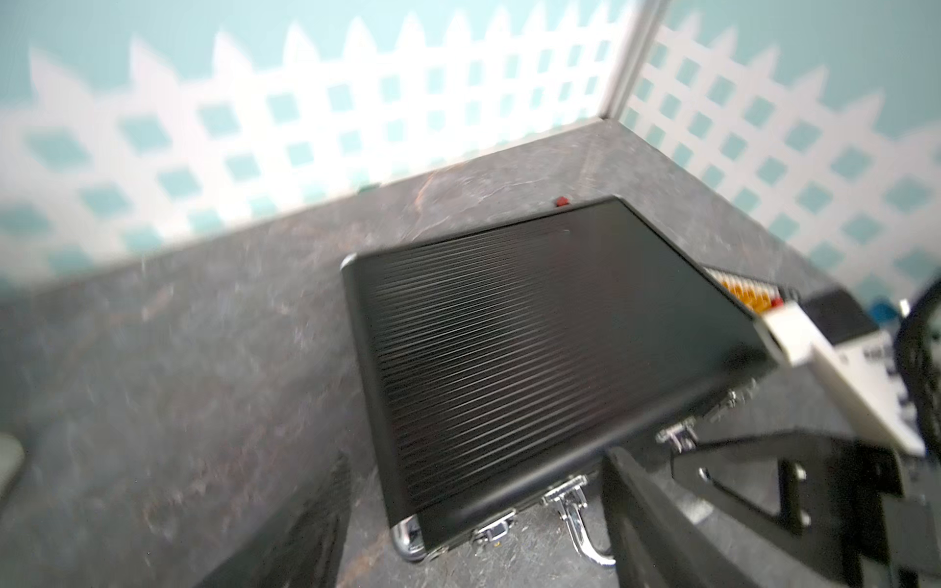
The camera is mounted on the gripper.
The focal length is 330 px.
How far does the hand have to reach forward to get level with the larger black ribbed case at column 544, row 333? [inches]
5.6

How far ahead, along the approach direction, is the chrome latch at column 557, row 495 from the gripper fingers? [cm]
6.7

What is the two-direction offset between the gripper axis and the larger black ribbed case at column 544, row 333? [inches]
2.0 to the right, 2.1 down

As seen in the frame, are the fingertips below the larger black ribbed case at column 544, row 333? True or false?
true

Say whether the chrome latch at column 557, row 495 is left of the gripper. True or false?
false

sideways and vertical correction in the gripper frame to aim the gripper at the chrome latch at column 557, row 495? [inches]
2.0 to the right, 4.6 down

